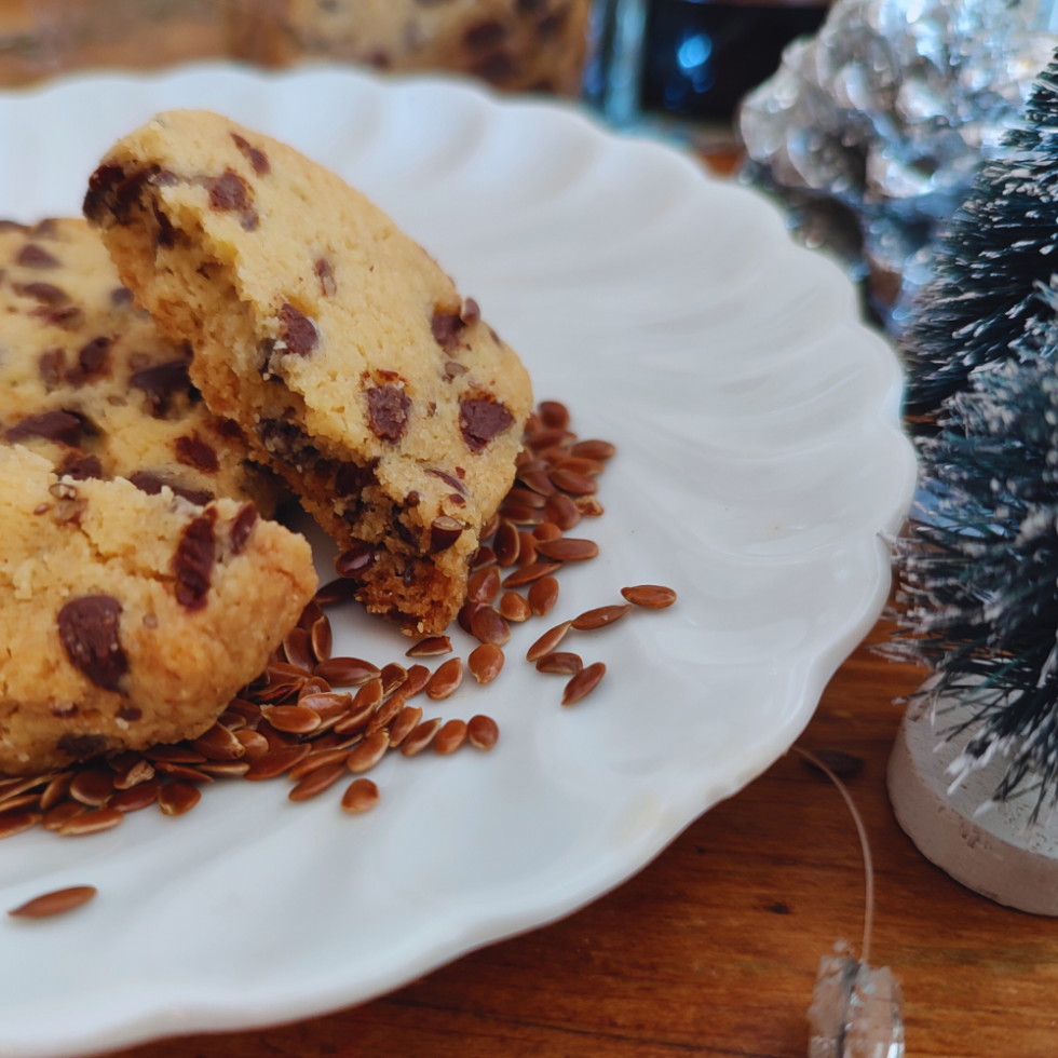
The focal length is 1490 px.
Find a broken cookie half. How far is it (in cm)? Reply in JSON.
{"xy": [322, 349], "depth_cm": 10.5}
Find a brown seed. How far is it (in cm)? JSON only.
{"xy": [54, 903], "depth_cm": 8.4}
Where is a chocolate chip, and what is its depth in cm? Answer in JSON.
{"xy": [195, 560], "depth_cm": 9.2}
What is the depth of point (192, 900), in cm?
8.4
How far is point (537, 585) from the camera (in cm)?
10.7
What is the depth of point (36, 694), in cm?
9.0
